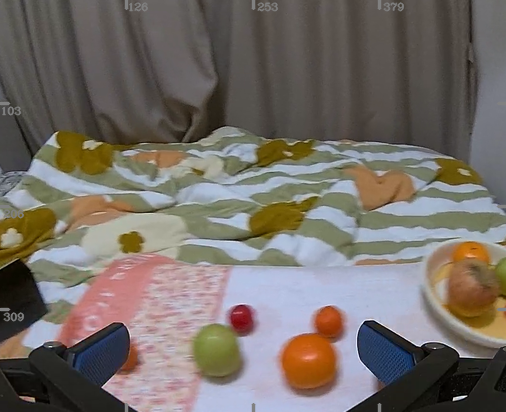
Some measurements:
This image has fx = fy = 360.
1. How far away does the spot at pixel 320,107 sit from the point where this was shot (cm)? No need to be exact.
150 cm
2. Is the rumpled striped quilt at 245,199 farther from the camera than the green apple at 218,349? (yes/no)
Yes
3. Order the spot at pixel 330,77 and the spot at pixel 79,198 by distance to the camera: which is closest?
The spot at pixel 79,198
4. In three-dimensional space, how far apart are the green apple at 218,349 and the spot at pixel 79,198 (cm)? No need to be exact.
87 cm
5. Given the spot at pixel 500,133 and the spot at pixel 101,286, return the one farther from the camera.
The spot at pixel 500,133
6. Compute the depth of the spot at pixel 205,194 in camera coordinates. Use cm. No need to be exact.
104 cm
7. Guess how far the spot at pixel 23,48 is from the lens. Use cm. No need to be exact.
130 cm
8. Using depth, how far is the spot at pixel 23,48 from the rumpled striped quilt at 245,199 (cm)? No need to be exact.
132 cm
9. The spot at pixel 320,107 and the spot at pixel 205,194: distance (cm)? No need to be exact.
74 cm
